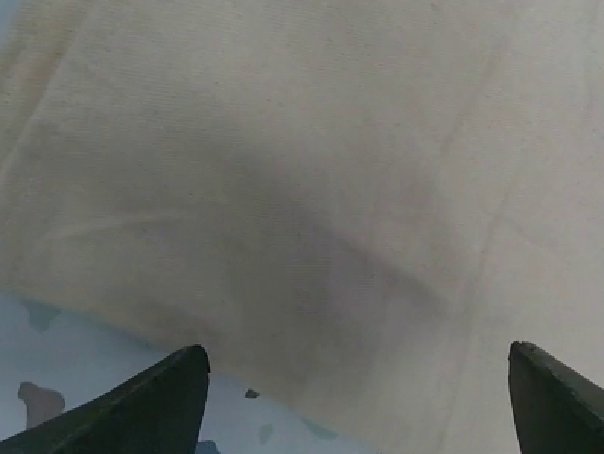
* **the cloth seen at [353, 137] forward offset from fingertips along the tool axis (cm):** 4.3
